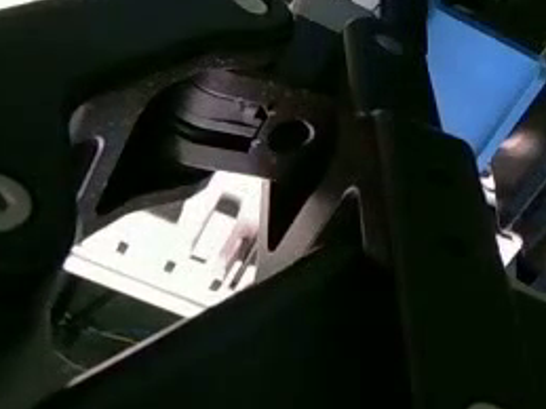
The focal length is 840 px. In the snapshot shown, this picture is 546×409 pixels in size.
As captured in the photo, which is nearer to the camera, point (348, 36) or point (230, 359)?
point (230, 359)

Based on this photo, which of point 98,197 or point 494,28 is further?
point 494,28

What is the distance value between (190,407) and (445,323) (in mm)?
22

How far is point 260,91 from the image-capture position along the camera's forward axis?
0.342 feet

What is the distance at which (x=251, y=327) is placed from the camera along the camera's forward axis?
0.247 ft

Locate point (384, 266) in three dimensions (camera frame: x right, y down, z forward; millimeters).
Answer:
(11, 6, 80)

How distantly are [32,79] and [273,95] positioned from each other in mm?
31

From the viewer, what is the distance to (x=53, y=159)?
0.08 meters

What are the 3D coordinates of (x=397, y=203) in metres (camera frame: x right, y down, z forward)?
(0.013, 0.000, 0.084)

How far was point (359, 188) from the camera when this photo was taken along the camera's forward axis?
9.2cm

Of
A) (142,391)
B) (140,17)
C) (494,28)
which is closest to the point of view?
(142,391)

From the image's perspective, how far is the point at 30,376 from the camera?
74 millimetres

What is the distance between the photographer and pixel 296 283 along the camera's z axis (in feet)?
0.27

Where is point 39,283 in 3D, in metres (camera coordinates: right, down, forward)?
(-0.018, 0.006, 0.071)

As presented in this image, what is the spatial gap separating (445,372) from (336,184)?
0.115ft

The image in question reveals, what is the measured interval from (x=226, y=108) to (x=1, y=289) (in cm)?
4.3

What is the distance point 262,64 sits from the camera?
0.10m

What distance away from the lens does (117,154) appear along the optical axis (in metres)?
0.10

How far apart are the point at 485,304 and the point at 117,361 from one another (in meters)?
0.03

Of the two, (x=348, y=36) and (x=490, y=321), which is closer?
(x=490, y=321)

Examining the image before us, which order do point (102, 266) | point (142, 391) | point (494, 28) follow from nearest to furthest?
1. point (142, 391)
2. point (494, 28)
3. point (102, 266)

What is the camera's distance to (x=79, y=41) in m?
0.09

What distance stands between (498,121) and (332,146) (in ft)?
0.11
